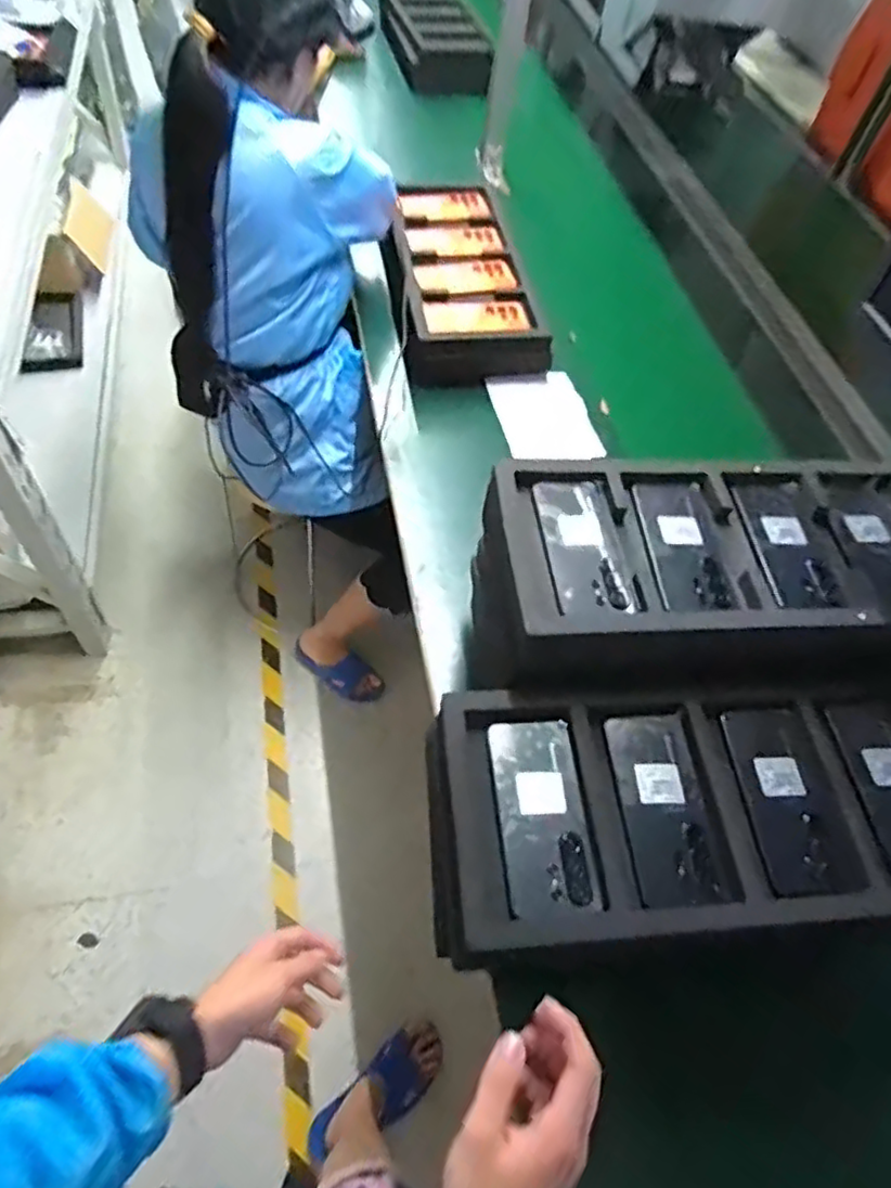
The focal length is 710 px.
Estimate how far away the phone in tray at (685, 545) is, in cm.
73.2
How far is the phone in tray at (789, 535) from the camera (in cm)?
74.7
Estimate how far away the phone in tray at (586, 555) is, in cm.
71.3
